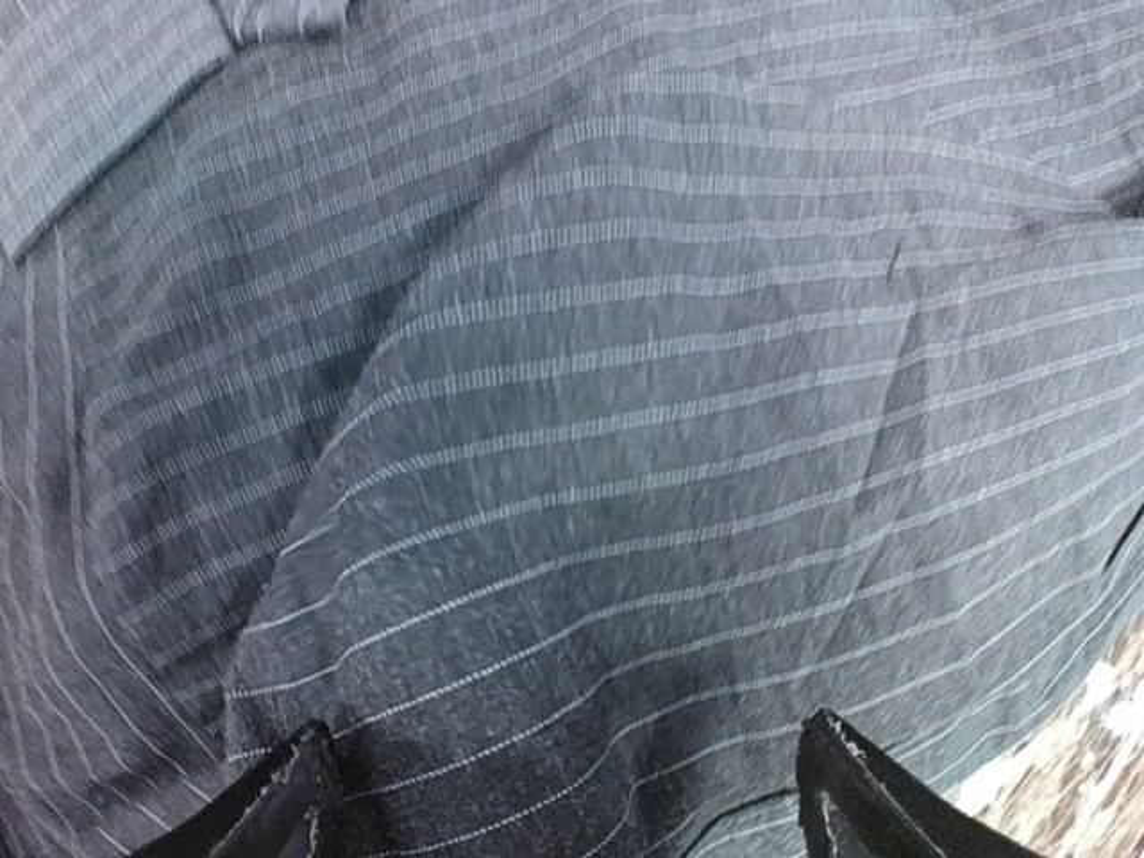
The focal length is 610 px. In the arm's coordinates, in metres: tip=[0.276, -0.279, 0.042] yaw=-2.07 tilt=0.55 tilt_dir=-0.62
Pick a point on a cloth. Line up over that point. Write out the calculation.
Cloth: at (549, 397)
Spot straight below the gripper: (567, 739)
Gap right in the image ≈ -0.003 m
Gap up in the image ≈ 0.063 m
Image right, in the arm's axes = (cos(yaw), sin(yaw)) = (cos(-2.07), sin(-2.07)) = (-0.479, -0.878)
Image up, in the arm's axes = (-sin(yaw), cos(yaw)) = (0.878, -0.479)
Move = gap right × image right + gap up × image up = -0.003 × (-0.479, -0.878) + 0.063 × (0.878, -0.479) = (0.057, -0.028) m
New position = tip + move = (0.276, -0.279) + (0.057, -0.028) = (0.333, -0.307) m
Length of the move = √(0.057² + (-0.028)²) = 0.064 m
Lined up before moving (within 0.02 m)? 0.064 ≥ 0.02, so no
